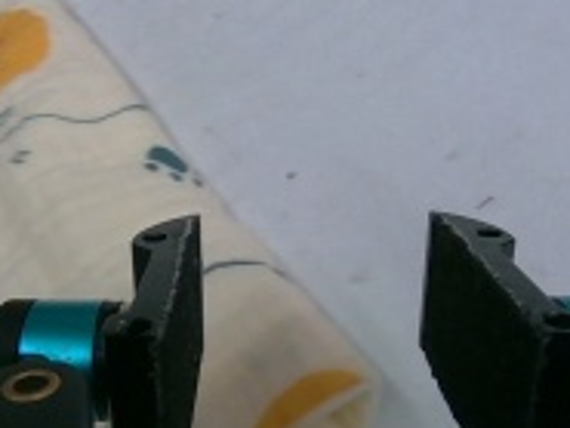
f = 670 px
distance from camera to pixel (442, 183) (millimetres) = 153
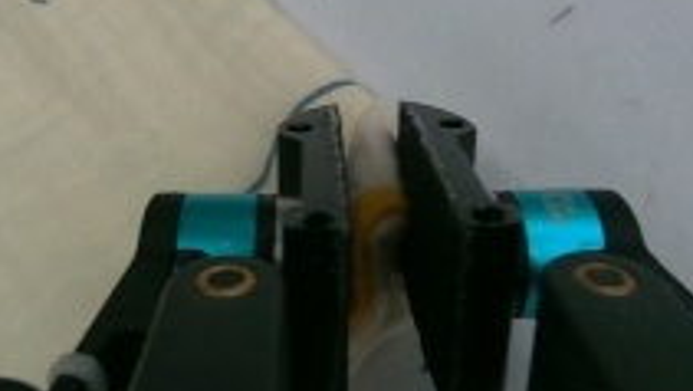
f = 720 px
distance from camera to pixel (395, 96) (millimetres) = 121
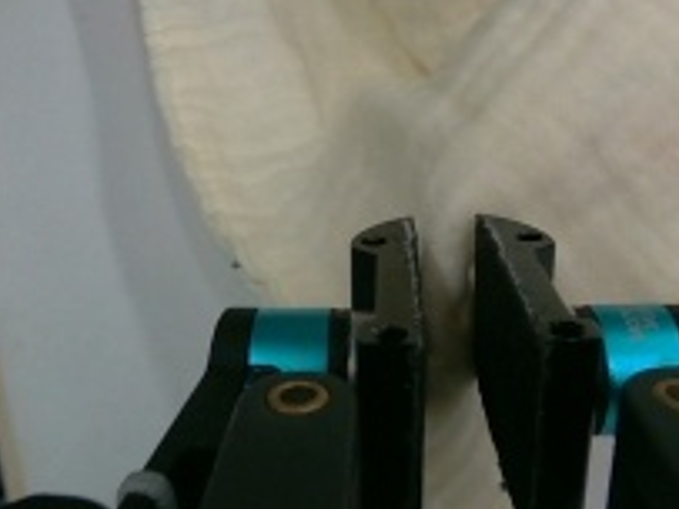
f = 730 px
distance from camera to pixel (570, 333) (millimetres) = 75
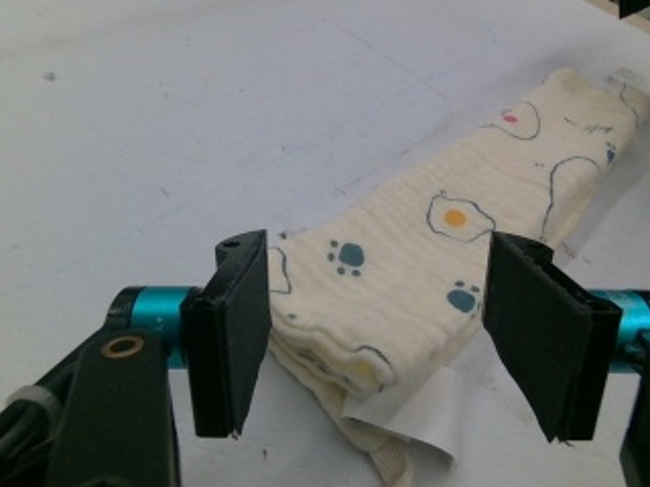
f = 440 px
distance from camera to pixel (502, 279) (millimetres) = 93
